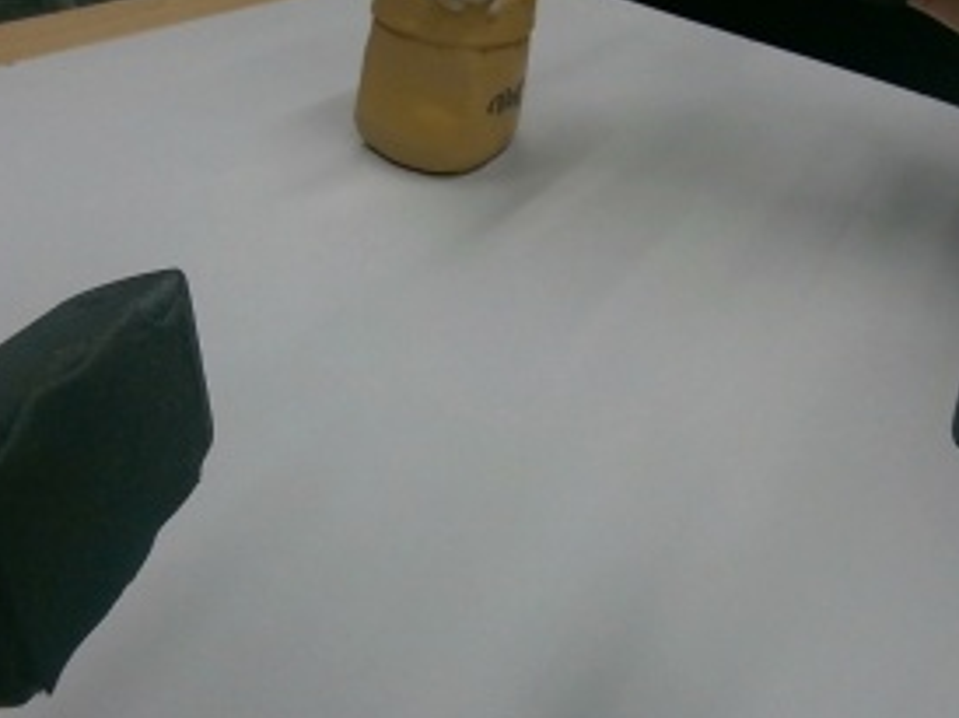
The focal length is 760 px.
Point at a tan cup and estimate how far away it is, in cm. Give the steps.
Position in the image: (439, 103)
Endpoints: (364, 52), (523, 77)
Apparent span = sqrt((523 - 364)**2 + (77 - 52)**2) = 161 px
Physical span ~ 7.1 cm
Distance = focal length * physical span / apparent span = 760 * 7.1 / 161 = 33.5 cm
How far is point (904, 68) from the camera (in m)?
0.60
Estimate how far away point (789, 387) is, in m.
0.28
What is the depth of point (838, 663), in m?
0.19
